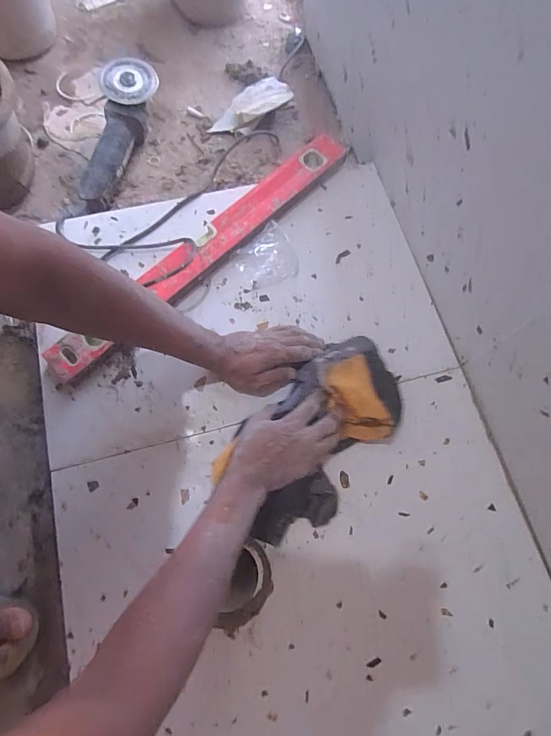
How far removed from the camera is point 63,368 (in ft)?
1.802

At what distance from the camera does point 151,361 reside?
0.578 meters

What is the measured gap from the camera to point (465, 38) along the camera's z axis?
0.436 metres

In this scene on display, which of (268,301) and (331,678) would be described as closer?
(331,678)

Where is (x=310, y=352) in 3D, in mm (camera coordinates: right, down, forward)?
(48, -21, 542)

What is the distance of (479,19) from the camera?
1.361ft

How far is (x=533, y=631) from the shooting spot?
19.29 inches

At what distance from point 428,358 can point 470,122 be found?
30.5 cm

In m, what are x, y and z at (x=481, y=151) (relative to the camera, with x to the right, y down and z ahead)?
(0.238, -0.249, 0.456)

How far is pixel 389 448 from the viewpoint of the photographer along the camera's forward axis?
551 millimetres

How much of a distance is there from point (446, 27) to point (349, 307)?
1.153 feet

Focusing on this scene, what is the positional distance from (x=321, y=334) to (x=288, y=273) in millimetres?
111

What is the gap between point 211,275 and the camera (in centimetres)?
62.6

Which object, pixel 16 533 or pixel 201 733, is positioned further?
pixel 16 533

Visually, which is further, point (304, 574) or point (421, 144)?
point (421, 144)

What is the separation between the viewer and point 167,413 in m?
0.558

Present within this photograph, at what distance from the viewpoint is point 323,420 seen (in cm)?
50.3

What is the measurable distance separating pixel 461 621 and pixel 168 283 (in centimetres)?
59.9

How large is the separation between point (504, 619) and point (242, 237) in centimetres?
63.8

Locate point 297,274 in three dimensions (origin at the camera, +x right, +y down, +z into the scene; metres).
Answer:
(0.034, -0.147, 0.626)

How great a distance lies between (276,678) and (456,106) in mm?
712
